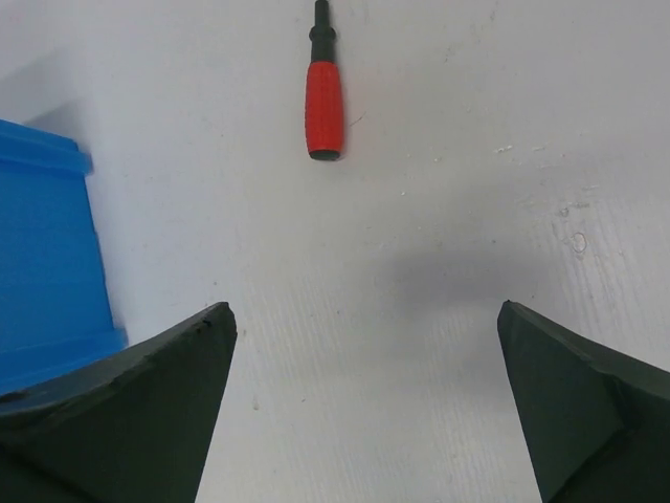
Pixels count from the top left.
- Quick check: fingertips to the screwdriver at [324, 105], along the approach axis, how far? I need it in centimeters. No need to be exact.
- ~16 centimeters
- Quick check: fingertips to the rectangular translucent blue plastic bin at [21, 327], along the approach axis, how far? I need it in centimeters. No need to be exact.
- ~6 centimeters
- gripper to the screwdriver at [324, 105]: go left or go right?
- left
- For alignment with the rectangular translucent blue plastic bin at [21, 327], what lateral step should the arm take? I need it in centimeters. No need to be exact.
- 21 centimeters left
